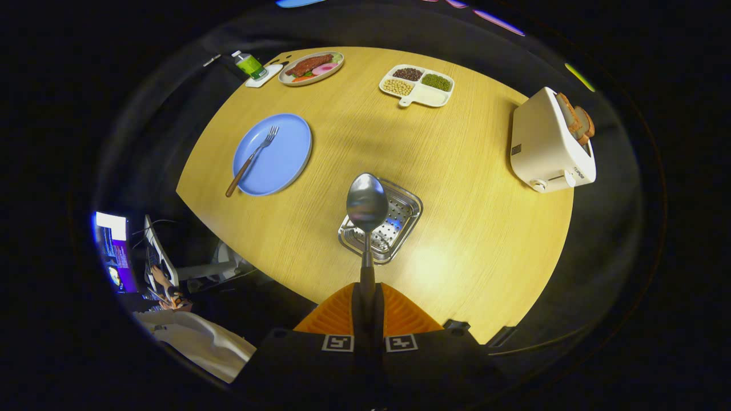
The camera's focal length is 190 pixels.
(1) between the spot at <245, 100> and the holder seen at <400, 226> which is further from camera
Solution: It's the spot at <245, 100>.
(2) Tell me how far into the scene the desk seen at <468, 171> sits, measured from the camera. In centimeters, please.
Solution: It's about 31 cm away.
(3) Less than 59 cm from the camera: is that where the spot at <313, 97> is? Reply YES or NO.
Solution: YES
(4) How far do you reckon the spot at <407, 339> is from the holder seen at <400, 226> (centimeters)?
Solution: It's about 24 cm.
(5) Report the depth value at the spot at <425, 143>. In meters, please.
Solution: 0.32 m or so.
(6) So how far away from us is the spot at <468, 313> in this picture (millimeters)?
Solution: Roughly 279 mm from the viewpoint.
